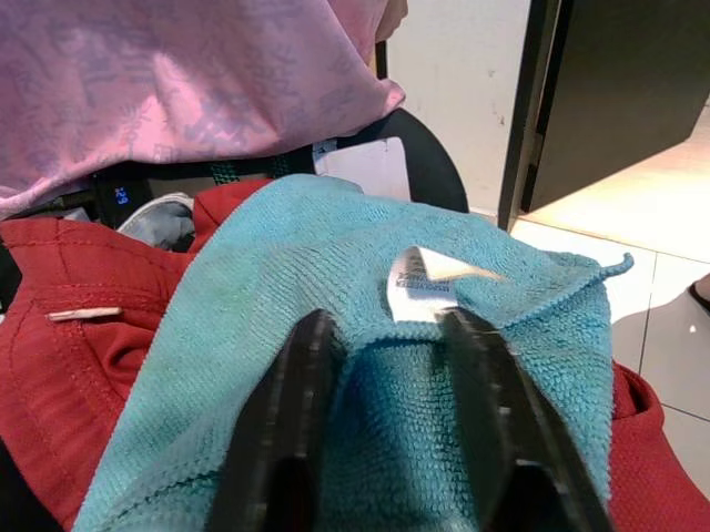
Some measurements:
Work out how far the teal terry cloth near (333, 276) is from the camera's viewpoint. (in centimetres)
That's 12.9 cm.
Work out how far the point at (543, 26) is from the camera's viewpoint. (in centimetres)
That's 93.4 cm.
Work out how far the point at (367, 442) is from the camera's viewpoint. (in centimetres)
That's 9.6 cm.
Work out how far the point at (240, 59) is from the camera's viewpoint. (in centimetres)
That's 26.2 cm.
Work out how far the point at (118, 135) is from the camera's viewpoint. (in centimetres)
That's 28.4 cm.
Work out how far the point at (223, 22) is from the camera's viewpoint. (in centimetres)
That's 24.7 cm.
